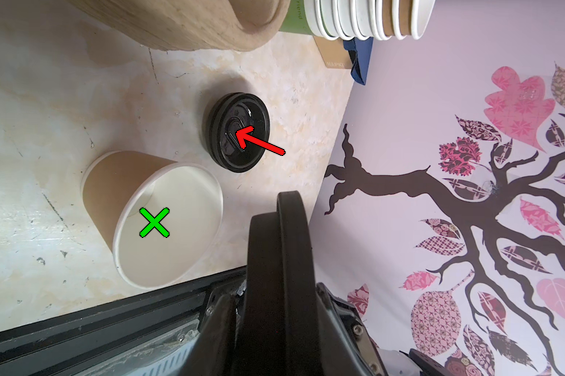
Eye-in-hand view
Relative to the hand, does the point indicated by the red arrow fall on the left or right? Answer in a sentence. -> Horizontally, the point indicated by the red arrow is offset from the gripper to the left.
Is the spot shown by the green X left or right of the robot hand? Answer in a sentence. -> The spot shown by the green X lies to the gripper's left.
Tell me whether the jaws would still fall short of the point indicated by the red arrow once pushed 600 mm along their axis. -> Nope
